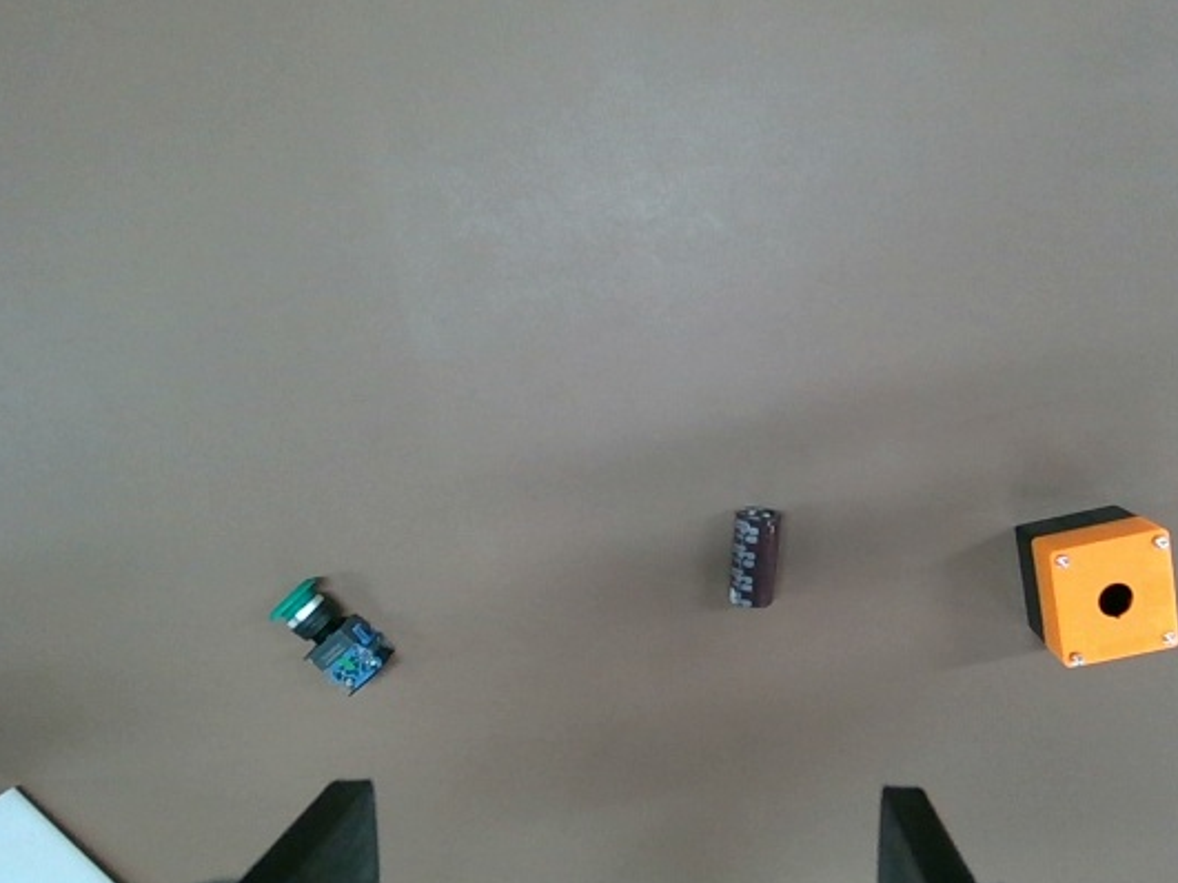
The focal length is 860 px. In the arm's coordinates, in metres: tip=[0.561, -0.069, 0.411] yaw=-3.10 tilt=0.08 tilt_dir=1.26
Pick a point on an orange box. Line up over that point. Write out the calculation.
Orange box: pixel (1099, 575)
Where the gripper would land: (688, 464)
Offset right in the picture ≈ 0.248 m
Offset up in the picture ≈ -0.059 m
Picture right, in the arm's axes = (cos(yaw), sin(yaw)) = (cos(-3.10), sin(-3.10)) = (-0.999, -0.042)
Picture up, in the arm's axes = (-sin(yaw), cos(yaw)) = (0.042, -0.999)
Move = offset right · picture right + offset up · picture up = 0.248 · (-0.999, -0.042) + (-0.059) · (0.042, -0.999) = (-0.250, 0.049) m
Goal = tip + move = (0.561, -0.069) + (-0.250, 0.049) = (0.311, -0.020) m
Length of the move = √((-0.250)² + 0.049²) = 0.255 m
Lined up already (within 0.02 m)? 0.255 ≥ 0.02, so no
